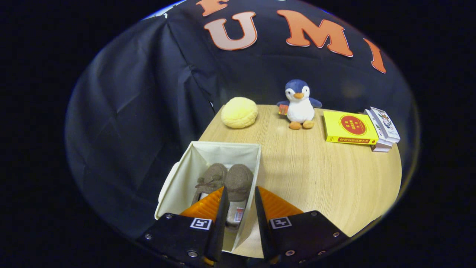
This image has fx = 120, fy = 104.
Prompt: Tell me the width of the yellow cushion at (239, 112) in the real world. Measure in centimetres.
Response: Maybe 15.5 centimetres.

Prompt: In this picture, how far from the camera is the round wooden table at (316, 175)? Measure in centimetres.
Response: Maybe 32.5 centimetres.

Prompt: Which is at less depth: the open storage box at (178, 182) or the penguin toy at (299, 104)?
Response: It looks like the open storage box is nearer.

